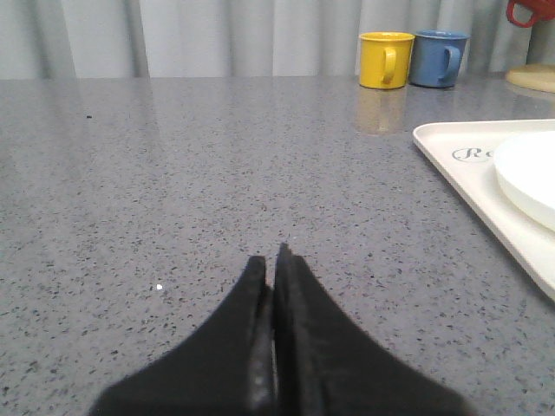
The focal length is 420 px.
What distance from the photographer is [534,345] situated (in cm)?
18.8

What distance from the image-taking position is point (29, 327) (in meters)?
0.20

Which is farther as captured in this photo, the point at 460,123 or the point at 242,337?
the point at 460,123

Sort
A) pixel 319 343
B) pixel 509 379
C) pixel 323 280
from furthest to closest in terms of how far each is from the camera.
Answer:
1. pixel 323 280
2. pixel 509 379
3. pixel 319 343

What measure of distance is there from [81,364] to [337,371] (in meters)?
0.16

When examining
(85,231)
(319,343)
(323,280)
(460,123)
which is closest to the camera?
(319,343)

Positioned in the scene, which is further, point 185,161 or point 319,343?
point 185,161

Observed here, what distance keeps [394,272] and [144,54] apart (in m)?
0.60

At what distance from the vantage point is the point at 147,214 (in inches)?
11.68

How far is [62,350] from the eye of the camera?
0.19 meters

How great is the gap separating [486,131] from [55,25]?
2.070 feet

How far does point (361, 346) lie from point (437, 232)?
21.6 centimetres

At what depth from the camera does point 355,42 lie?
68.6cm

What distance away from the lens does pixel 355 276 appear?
233 millimetres

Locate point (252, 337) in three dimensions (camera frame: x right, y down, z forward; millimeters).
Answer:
(-5, 27, 77)

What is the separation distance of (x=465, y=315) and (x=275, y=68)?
1.845 ft

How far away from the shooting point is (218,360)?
0.224 feet

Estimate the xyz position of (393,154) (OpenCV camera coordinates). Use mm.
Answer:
(106, -31, 391)

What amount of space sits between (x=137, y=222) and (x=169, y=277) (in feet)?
0.23

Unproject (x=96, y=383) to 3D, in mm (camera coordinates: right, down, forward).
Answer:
(-74, 79, 174)

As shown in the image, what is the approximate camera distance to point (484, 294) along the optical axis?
8.61 inches

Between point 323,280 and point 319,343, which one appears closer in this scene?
point 319,343

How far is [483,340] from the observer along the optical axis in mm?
192
